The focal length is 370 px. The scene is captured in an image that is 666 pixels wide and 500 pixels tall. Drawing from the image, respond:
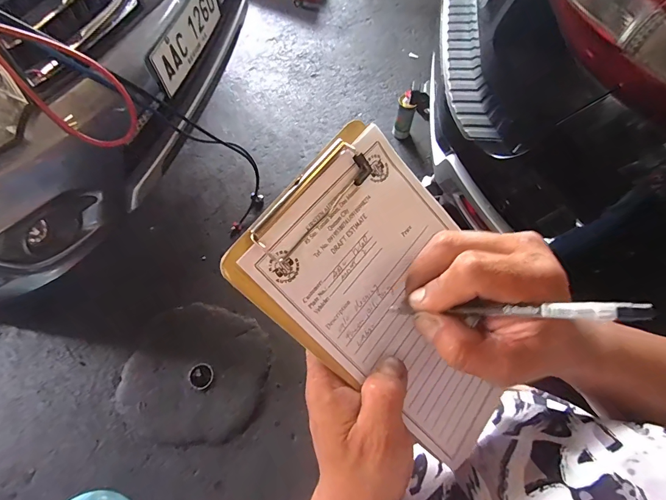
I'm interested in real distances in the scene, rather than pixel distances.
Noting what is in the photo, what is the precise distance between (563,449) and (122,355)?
1.571m

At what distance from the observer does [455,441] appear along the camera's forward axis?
260mm

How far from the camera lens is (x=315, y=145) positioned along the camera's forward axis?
185.0 centimetres

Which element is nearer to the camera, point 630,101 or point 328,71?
point 630,101

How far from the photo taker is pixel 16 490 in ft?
4.114

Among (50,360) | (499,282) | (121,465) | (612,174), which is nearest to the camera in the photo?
(499,282)

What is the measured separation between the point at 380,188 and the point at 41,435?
1670 millimetres

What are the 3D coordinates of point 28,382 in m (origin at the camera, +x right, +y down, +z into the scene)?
(-1.142, 0.495, 1.382)

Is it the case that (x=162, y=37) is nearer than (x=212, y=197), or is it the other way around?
(x=162, y=37)

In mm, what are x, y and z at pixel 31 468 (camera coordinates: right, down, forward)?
(-1047, 759, 1280)

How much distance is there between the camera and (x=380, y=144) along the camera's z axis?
0.854 feet

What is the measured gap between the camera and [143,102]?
0.975 metres

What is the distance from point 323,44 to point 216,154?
106.8 cm

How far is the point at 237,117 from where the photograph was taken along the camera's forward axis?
199.4 centimetres

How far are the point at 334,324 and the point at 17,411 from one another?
5.555 ft

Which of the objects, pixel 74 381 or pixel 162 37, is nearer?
pixel 162 37

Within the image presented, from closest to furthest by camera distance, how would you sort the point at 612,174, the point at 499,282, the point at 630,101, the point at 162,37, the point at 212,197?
the point at 499,282
the point at 630,101
the point at 612,174
the point at 162,37
the point at 212,197

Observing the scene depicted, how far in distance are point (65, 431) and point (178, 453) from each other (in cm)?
41.9

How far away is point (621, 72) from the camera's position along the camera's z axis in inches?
21.48

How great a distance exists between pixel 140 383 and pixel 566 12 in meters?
1.630

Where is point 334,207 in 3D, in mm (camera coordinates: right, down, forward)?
(1, -28, 242)

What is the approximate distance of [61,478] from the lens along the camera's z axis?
1.269 meters

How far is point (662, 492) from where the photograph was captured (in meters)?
0.186
